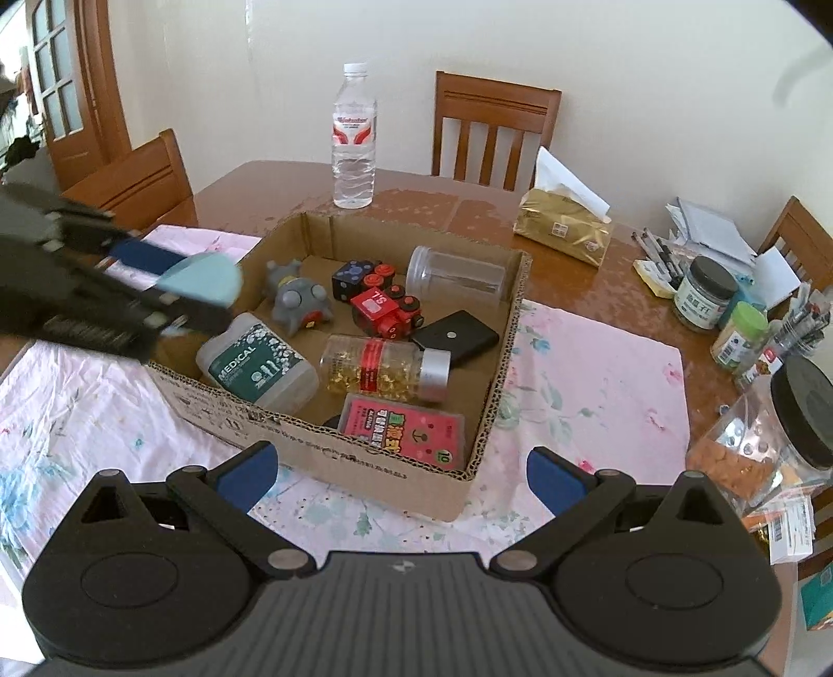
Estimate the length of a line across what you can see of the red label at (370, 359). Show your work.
True span: about 3.8 cm
Edge pixels: (366, 391), (374, 339)
Apparent span = sqrt((374 - 366)^2 + (391 - 339)^2) = 53 px
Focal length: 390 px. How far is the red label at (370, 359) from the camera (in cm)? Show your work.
Depth = focal length * true span / apparent span = 390 * 3.8 / 53 = 28.0 cm
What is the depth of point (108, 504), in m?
0.067
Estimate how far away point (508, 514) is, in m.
0.252
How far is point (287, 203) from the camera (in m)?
0.557
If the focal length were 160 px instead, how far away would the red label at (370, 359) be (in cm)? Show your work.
Depth = focal length * true span / apparent span = 160 * 3.8 / 53 = 11.5 cm
